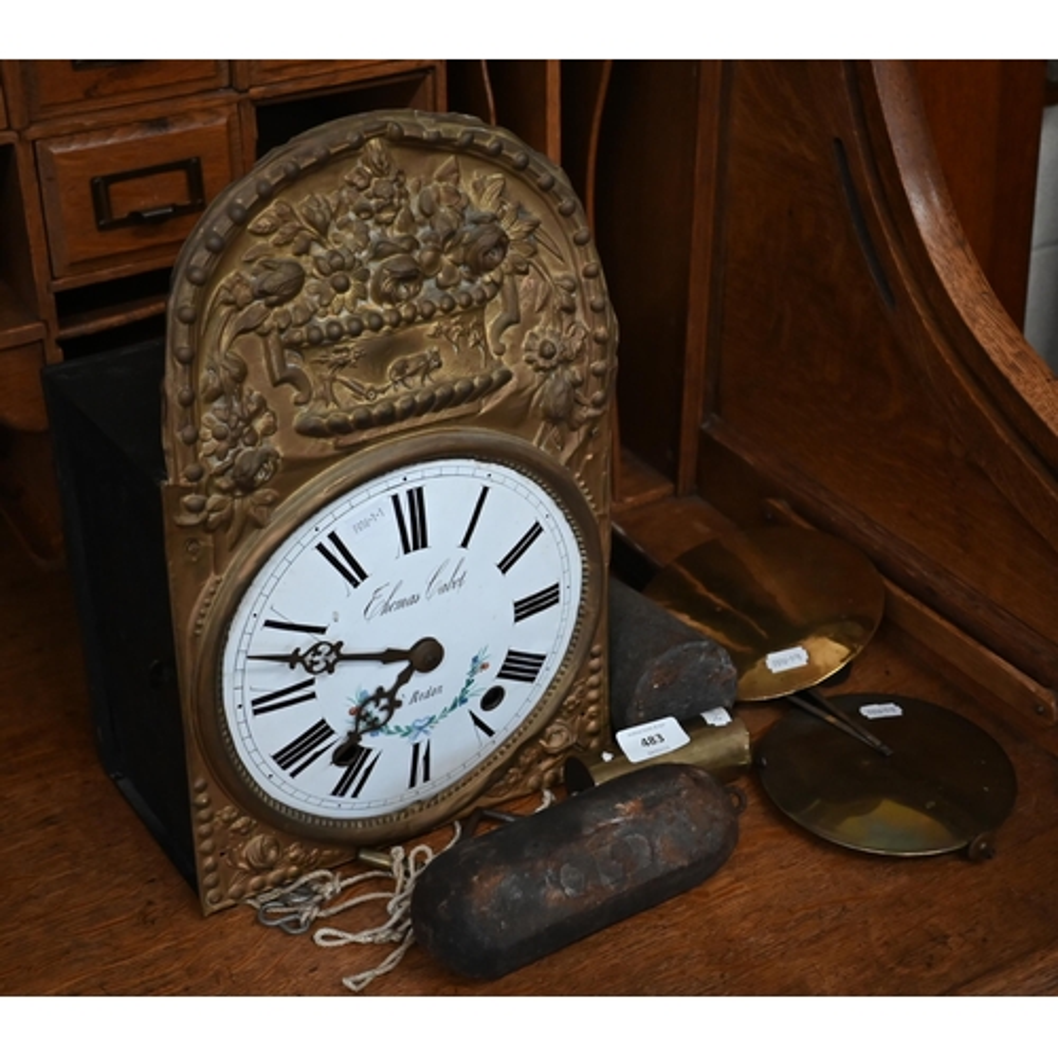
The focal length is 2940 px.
Give your best guess for how wide the roman numeral dial at column 405, row 640 is.
A) 0.34m
B) 0.07m
C) 0.12m
D) 0.20m
D
How wide is the brown cylindrical weight at column 572, row 870 from the gripper's point of view?
A) 0.06m
B) 0.03m
A
What would you say the width of the brass bezel ring around dial at column 293, row 521 is?
A) 0.14m
B) 0.22m
B
I need the length of the embossed brass clock case.
A) 0.20m
B) 0.35m
C) 0.63m
D) 0.11m
B
